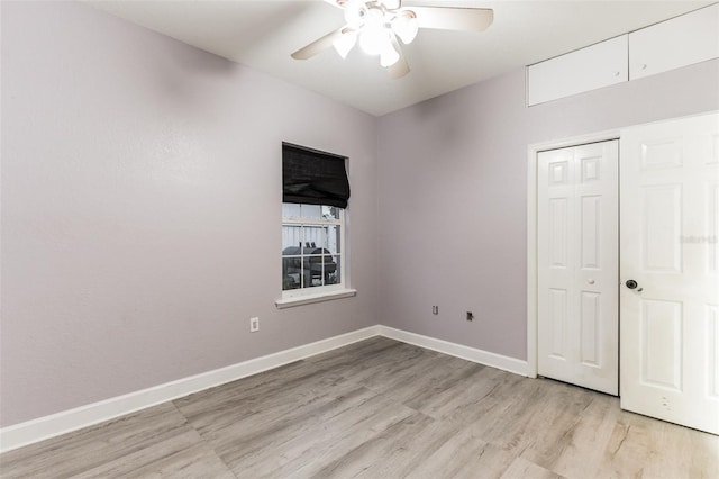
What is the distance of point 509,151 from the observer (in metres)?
3.13

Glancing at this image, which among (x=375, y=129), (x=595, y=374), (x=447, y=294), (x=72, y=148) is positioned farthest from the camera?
(x=375, y=129)

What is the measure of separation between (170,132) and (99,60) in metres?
0.60

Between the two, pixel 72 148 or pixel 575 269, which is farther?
pixel 575 269

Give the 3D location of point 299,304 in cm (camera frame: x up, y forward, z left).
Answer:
(-68, 343, 63)

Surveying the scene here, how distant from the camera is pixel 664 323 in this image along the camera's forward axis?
2.29 m

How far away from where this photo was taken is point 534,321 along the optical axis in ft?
9.89

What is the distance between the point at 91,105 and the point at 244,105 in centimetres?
114

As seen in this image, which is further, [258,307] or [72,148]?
[258,307]

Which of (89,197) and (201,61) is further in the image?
(201,61)

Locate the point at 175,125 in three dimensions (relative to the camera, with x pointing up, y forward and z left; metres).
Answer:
(0.92, 2.63, 1.48)

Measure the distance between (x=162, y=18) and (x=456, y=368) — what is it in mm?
3834

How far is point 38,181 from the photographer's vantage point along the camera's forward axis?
6.81ft

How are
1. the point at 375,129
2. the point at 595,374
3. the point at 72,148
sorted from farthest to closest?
the point at 375,129, the point at 595,374, the point at 72,148

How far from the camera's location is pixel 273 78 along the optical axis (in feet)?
10.6

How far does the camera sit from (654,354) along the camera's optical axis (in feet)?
7.64

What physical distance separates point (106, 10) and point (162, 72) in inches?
18.2

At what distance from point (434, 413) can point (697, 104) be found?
286cm

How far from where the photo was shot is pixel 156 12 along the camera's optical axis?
7.58ft

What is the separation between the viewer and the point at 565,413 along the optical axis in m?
2.38

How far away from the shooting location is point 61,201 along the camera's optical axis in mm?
2150

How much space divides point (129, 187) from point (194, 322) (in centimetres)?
117

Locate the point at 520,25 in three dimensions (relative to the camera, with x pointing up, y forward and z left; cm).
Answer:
(159, 242, -120)
